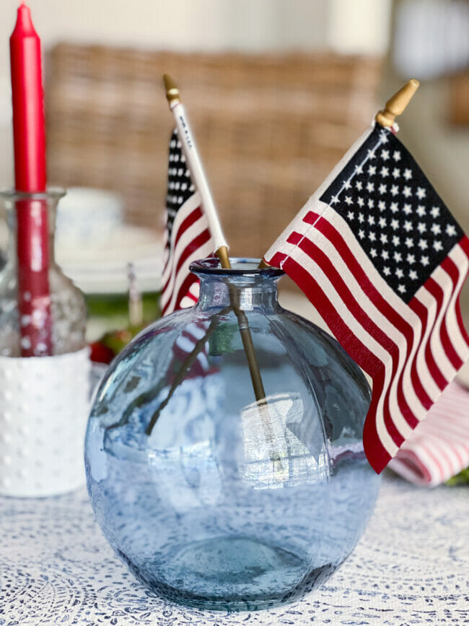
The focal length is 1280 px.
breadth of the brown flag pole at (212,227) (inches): 0.2
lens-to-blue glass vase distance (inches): 25.9
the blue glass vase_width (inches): 5.5
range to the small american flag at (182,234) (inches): 27.8
